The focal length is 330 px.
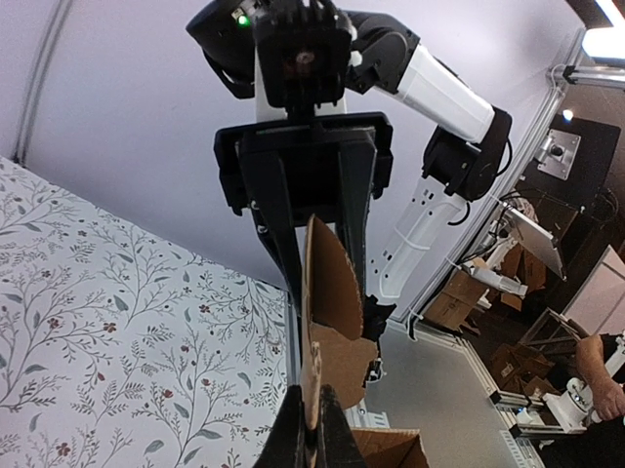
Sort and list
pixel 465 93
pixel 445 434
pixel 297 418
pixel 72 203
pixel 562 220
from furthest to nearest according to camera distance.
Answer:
pixel 562 220, pixel 72 203, pixel 445 434, pixel 465 93, pixel 297 418

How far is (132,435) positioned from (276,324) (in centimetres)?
32.8

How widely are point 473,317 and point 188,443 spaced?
4.01m

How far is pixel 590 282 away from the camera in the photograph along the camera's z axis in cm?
284.5

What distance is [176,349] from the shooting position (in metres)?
0.40

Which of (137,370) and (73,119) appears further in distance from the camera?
(73,119)

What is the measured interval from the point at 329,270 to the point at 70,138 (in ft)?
2.36

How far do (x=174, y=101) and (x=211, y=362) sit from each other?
18.41 inches

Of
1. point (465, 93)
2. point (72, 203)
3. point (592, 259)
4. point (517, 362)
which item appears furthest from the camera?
point (592, 259)

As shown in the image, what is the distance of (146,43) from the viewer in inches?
20.33

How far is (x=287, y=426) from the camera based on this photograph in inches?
2.77

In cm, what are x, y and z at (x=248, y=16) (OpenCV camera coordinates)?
(-3.8, -13.3, 17.7)

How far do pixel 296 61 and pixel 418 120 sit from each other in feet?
1.88

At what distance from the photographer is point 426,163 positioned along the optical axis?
43.6cm

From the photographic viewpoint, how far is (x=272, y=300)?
2.023 feet

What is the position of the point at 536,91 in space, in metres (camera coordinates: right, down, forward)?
(0.526, -0.320, 0.605)

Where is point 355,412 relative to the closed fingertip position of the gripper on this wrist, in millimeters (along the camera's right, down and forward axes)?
(69, 226, 355)

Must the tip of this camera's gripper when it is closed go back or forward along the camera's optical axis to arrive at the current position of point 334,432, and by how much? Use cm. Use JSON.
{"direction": "back", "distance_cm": 2.5}

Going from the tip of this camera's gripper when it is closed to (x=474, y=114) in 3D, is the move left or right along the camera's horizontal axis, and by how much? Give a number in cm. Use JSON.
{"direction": "right", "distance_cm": 18.9}

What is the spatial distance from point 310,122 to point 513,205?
0.80 metres

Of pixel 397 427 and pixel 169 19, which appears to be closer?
pixel 397 427

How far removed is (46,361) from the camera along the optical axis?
0.26 meters

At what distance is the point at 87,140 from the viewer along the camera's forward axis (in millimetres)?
575

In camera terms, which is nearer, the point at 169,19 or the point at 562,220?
the point at 169,19

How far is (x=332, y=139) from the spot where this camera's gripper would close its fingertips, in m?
0.12

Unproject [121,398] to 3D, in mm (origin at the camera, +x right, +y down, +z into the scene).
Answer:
(-204, 184, 289)

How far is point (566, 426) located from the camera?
0.62 meters
